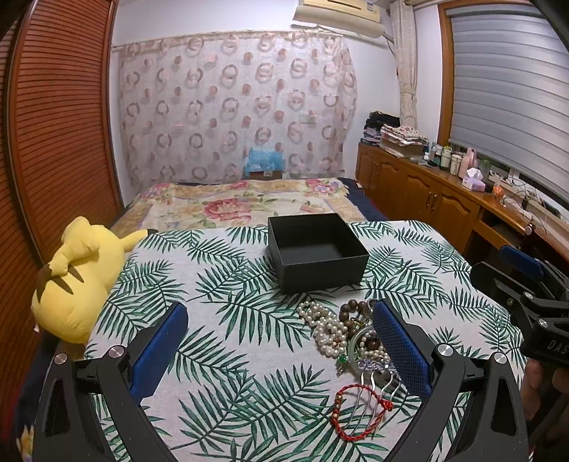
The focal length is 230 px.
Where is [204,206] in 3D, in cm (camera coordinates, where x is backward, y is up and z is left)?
(-124.8, 14.4, 45.5)

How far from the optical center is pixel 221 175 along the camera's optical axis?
213.7 centimetres

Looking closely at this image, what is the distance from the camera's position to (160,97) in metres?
1.620

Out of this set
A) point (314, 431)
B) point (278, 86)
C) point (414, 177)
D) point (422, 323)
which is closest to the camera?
point (314, 431)

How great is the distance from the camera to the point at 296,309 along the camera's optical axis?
0.296 meters

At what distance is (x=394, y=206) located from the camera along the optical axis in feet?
5.829

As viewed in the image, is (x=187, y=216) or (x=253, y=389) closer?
(x=253, y=389)

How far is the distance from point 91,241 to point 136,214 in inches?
24.11

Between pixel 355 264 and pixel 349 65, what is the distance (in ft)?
7.547

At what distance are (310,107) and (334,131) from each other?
0.328 meters

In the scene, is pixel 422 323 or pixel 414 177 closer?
pixel 422 323

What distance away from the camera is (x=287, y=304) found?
0.303m

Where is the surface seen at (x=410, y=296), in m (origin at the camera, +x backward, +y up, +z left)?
(-0.313, -0.102, -0.199)

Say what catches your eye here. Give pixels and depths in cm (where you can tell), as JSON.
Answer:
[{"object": "pearl necklace", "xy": [324, 326]}, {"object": "yellow plush toy", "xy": [78, 279]}, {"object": "empty black box", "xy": [316, 255]}, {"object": "floral bedspread", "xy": [240, 204], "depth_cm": 126.2}, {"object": "red cord bracelet", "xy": [359, 413]}, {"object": "purple hair comb", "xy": [372, 365], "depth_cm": 20.5}]

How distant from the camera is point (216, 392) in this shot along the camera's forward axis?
0.189 meters

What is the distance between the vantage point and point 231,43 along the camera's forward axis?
5.011 feet

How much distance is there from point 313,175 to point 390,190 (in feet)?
2.614

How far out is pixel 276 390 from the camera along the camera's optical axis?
7.77 inches
